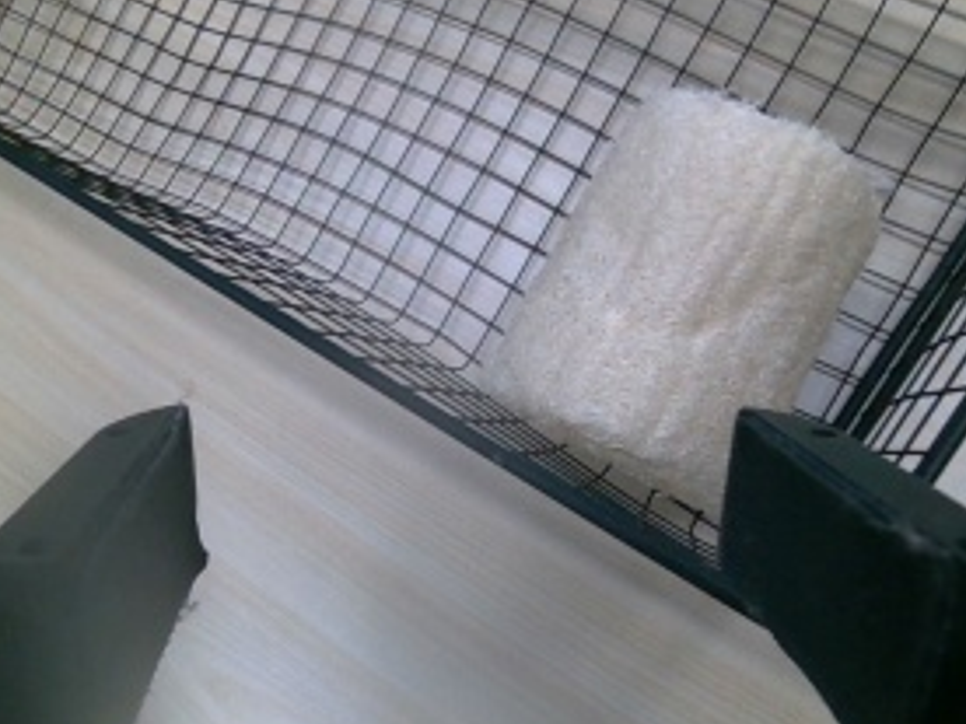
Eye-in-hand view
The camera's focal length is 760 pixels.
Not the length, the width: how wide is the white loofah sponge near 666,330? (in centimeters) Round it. Around 6 cm, I'd say.
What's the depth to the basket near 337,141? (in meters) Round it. Roughly 0.25 m.
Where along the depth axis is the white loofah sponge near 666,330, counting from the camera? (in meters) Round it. Approximately 0.15 m.
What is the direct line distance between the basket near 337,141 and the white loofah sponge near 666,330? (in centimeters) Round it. Close to 14 cm.
